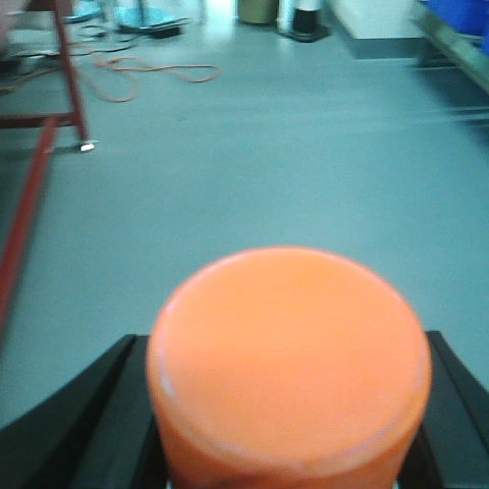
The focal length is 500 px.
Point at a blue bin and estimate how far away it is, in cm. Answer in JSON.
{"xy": [467, 15], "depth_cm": 212.9}
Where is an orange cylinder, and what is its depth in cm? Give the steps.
Pixel: (288, 357)
Edges: (148, 367), (430, 367)
Size in the image = 430 - 148 = 282 px
Actual size ≈ 4.9 cm
Distance = focal length × actual size / size in the image = 500 × 4.9 / 282 = 8.7 cm
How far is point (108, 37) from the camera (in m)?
2.798
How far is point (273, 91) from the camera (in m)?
2.444
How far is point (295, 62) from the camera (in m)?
2.713
